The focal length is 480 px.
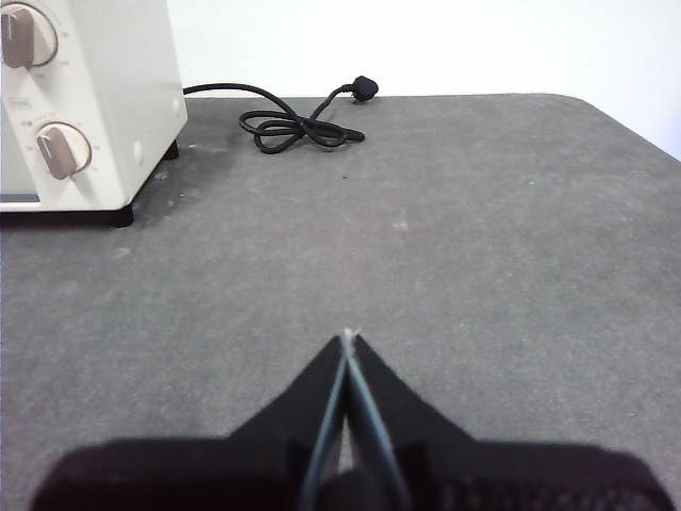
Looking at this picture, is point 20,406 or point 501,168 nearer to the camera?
point 20,406

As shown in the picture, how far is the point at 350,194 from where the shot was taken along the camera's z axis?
1.535 feet

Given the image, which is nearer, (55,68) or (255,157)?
(55,68)

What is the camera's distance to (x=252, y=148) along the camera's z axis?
0.562 m

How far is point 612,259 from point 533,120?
1.085ft

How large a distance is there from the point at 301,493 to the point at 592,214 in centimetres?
43.9

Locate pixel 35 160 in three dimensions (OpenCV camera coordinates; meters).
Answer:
(-0.224, -0.067, 0.344)

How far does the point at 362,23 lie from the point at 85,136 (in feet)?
1.547

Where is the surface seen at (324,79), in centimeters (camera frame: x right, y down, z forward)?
(-3.8, -26.5, 72.8)

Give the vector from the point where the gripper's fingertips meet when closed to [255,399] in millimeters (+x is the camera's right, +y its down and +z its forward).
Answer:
(-50, 53, 126)

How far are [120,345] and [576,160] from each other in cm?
49.5

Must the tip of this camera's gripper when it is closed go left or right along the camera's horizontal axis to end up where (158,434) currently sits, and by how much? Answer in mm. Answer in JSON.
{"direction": "left", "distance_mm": 95}

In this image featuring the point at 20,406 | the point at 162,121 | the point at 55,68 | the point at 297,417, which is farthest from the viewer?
the point at 162,121

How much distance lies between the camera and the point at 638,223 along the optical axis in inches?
16.76

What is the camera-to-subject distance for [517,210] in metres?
0.444

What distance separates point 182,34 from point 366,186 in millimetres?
407

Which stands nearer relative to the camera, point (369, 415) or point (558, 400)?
point (369, 415)

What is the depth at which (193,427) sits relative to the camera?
24.5 centimetres

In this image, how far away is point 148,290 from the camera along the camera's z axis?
336mm

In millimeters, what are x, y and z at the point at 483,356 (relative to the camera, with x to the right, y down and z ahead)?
(81, 62, 290)

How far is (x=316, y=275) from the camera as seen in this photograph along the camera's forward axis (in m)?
0.355

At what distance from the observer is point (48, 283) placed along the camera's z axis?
1.115ft

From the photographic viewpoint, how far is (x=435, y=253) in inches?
15.04

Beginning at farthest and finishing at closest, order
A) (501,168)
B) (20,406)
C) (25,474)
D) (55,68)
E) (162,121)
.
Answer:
(501,168)
(162,121)
(55,68)
(20,406)
(25,474)

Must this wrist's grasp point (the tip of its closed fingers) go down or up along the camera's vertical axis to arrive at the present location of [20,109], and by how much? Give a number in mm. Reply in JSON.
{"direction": "up", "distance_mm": 123}

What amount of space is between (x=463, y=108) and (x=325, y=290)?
1.527 feet

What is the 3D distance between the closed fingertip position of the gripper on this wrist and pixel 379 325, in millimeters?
179
